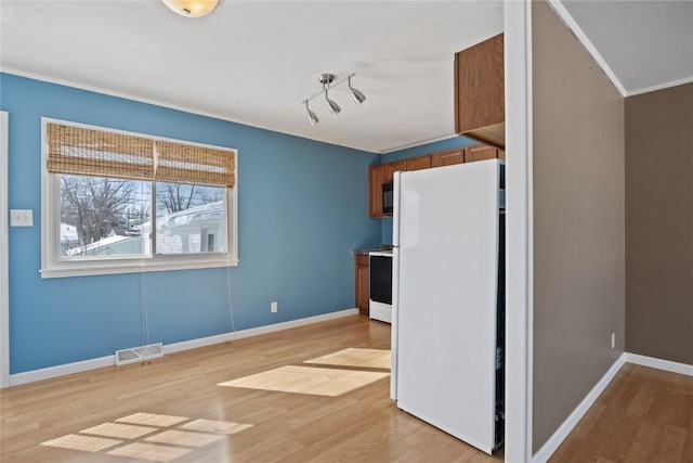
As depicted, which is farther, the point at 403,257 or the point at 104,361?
the point at 104,361

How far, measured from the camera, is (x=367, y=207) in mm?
5332

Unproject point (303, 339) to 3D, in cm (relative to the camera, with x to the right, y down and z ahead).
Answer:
(-47, 118, 387)

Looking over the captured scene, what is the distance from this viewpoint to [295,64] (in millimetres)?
2586

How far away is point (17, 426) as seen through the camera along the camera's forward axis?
2.15 m

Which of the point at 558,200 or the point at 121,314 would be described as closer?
the point at 558,200

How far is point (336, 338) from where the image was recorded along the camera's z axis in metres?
3.90

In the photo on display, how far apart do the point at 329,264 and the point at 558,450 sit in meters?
3.29

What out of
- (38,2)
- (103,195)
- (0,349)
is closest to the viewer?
(38,2)

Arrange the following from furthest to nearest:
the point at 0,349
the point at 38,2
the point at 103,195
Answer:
the point at 103,195 → the point at 0,349 → the point at 38,2

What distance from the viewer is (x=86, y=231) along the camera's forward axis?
10.0ft

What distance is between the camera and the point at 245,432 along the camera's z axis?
209 centimetres

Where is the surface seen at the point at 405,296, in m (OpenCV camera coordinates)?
(0.39, 0.43, 2.35)

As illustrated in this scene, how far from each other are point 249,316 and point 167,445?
2068 millimetres

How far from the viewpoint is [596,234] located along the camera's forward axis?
8.03 ft

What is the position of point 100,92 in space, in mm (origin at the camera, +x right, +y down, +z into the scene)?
(-2130, -1198, 3059)

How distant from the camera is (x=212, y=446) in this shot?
1946 millimetres

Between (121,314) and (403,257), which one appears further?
(121,314)

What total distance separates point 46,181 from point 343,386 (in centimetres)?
285

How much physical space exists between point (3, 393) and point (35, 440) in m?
0.92

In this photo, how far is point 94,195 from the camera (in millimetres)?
3096

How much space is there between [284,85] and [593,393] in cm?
326

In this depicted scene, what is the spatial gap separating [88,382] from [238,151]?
2511 millimetres
